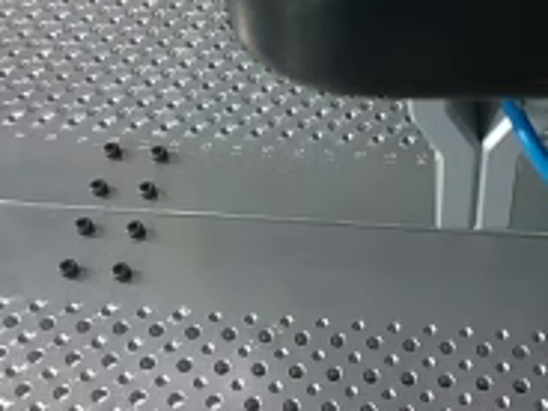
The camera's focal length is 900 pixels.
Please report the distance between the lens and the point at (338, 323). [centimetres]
50.3
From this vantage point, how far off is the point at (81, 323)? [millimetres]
522
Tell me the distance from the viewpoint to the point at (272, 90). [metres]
0.620
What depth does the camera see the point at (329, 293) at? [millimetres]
516
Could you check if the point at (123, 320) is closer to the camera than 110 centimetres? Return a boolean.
true
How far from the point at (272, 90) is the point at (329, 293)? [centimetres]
16.8
